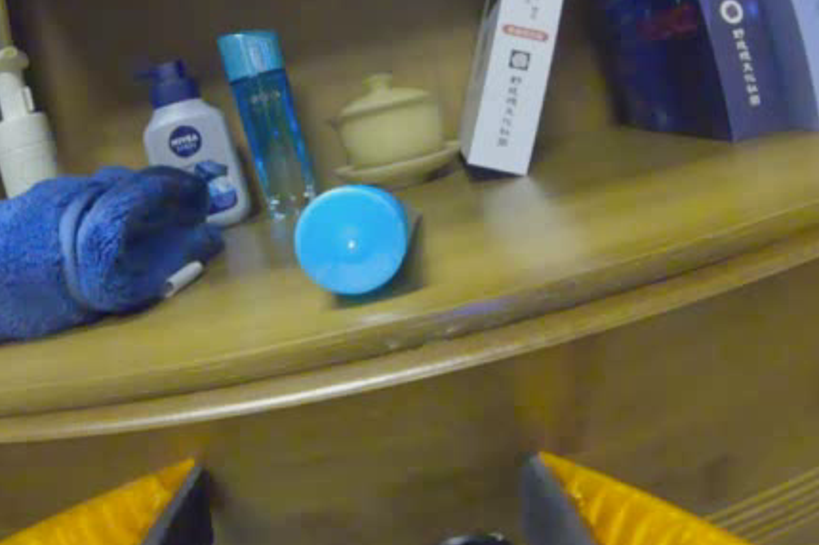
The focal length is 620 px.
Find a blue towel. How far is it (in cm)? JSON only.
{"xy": [52, 258], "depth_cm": 19.8}
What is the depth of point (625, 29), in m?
0.37
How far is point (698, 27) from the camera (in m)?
0.27
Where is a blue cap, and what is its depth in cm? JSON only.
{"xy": [357, 223], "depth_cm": 17.0}
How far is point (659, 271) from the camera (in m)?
0.14
